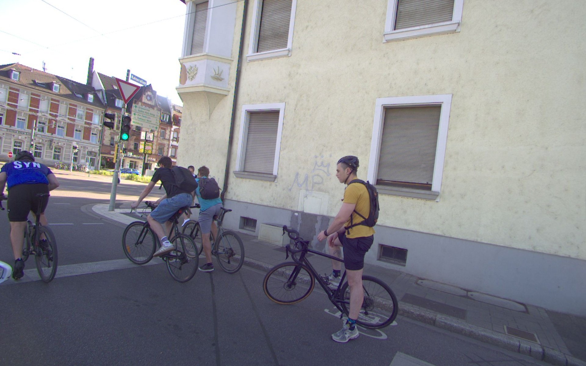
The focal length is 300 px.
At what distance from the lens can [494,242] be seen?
5567 millimetres

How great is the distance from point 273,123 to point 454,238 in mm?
5325

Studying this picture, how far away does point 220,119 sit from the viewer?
9.35 metres

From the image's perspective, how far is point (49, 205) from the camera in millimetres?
4201

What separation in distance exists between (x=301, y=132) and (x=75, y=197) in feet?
35.5

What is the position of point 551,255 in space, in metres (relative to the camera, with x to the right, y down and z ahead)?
(4.36, 1.05, 5.11)

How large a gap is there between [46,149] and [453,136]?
5988 cm

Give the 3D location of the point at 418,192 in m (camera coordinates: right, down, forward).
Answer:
(2.53, 0.03, 6.15)

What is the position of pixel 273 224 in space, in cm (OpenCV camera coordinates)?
(-55, 85, 784)

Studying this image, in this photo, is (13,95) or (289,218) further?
(13,95)

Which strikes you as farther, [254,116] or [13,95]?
[13,95]

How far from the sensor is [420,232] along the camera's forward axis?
244 inches

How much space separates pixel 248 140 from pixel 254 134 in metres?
0.24

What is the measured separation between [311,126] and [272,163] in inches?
60.7

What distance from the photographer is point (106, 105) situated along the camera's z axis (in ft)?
178

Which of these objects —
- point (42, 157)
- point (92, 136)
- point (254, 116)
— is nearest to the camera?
point (254, 116)

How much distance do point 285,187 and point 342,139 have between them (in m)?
1.93

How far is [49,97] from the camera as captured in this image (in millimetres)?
47492

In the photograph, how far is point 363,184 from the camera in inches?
130

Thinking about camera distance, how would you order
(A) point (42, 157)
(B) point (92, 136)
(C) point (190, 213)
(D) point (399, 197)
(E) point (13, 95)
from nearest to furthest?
(C) point (190, 213) → (D) point (399, 197) → (E) point (13, 95) → (A) point (42, 157) → (B) point (92, 136)

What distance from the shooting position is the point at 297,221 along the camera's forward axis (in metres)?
7.65

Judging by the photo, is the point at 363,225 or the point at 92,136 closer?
the point at 363,225

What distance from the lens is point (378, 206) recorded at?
3.28 metres
